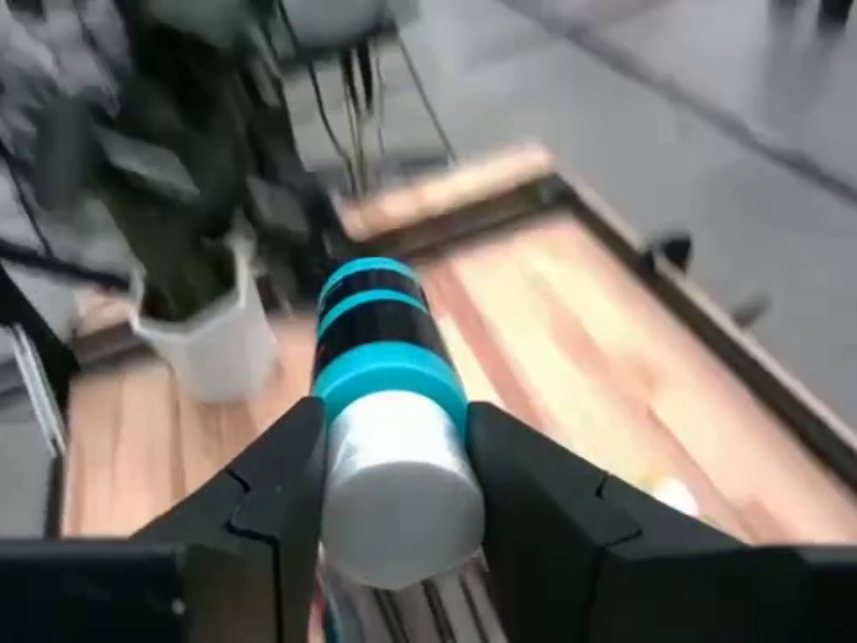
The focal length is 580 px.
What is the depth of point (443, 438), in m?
0.099
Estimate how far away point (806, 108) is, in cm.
232.2
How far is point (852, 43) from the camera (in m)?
2.560
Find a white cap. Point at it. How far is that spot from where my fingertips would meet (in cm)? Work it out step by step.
Where the fingertips would meet: at (399, 424), depth ≈ 10.9 cm
White cap: at (404, 511), depth ≈ 9.3 cm
Ahead = object depth − fingertip depth = 9.3 − 10.9 = -1.6 cm
Right of the fingertips ≈ -0.1 cm
Down from the fingertips ≈ 1.2 cm
Total distance = √(ahead² + right² + down²) = √((-1.6)² + (-0.1)² + 1.2²) = 2.0 cm
